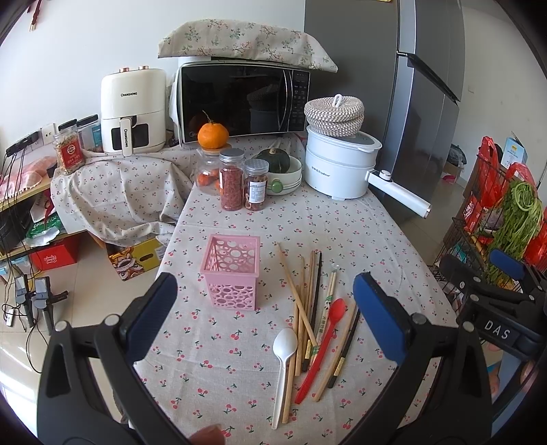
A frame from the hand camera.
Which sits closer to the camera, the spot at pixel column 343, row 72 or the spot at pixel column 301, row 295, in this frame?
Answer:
spot at pixel column 301, row 295
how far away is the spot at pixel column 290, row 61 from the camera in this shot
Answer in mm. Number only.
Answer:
546
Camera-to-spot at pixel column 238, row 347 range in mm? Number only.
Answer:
260
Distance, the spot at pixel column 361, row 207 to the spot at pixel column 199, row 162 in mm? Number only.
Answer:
484
